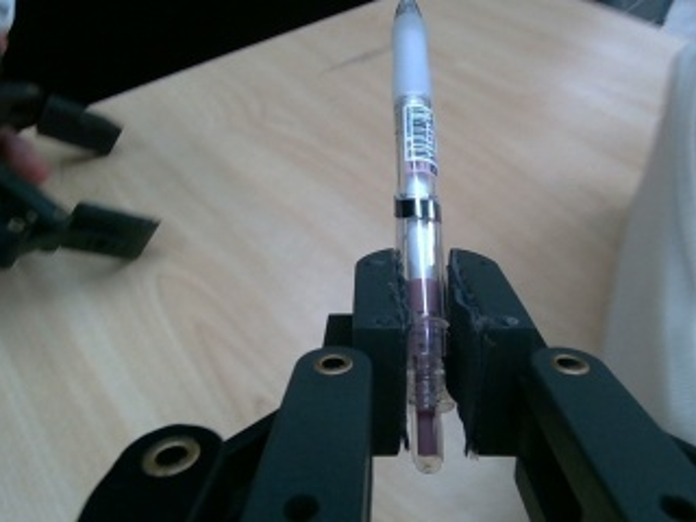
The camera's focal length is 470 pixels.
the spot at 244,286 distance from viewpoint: 241 mm
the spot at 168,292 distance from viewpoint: 241 mm
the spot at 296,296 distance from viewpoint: 236 mm
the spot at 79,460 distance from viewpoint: 192 mm
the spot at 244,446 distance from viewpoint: 65 mm
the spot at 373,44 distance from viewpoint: 396 mm
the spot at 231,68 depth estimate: 376 mm
